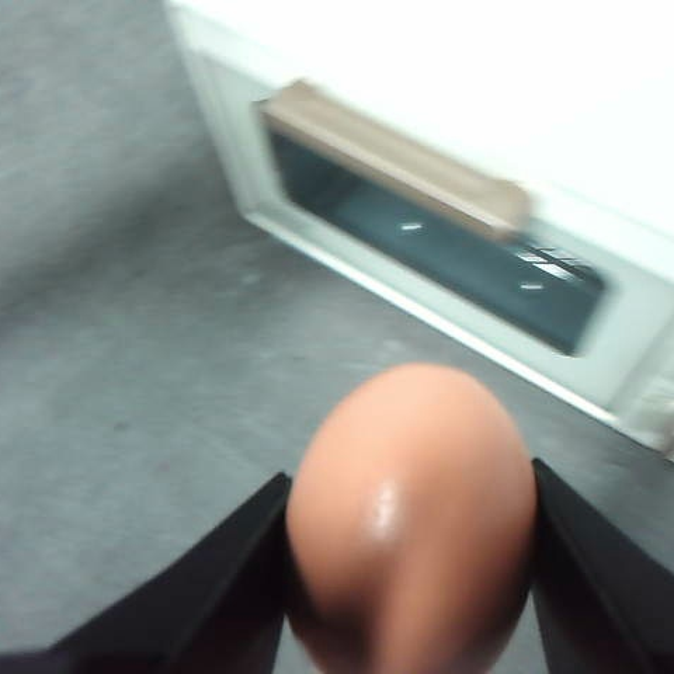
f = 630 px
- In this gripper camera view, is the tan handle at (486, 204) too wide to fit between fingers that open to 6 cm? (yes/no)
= No
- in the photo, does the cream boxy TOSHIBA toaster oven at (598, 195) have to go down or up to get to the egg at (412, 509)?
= down
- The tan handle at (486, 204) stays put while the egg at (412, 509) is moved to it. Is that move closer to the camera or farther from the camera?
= farther
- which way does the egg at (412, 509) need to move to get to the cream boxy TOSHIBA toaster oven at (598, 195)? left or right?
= right
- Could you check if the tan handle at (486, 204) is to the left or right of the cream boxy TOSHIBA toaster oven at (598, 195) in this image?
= left
